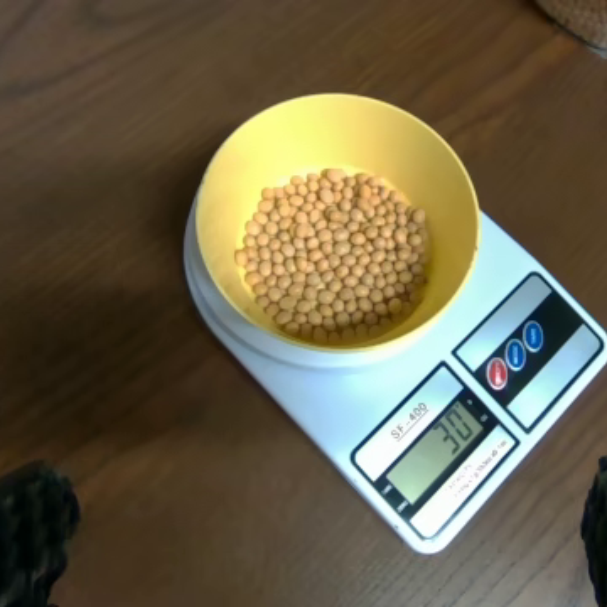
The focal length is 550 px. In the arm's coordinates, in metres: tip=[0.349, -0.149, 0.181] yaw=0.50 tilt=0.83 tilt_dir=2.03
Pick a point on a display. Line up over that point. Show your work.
Display: pixel (440, 442)
Where the gripper would land: (314, 512)
Gap right in the picture: about 0.060 m
Gap up in the picture: about 0.032 m
Picture right, in the arm's axes = (cos(yaw), sin(yaw)) = (cos(0.50), sin(0.50)) = (0.878, 0.479)
Picture up, in the arm's axes = (-sin(yaw), cos(yaw)) = (-0.479, 0.878)
Move = gap right * picture right + gap up * picture up = 0.060 * (0.878, 0.479) + 0.032 * (-0.479, 0.878) = (0.037, 0.057) m
Goal = tip + move = (0.349, -0.149) + (0.037, 0.057) = (0.386, -0.092) m
Distance to move = sqrt(0.037^2 + 0.057^2) = 0.068 m
Already lined up (within 0.02 m)? 0.068 >= 0.02, so no
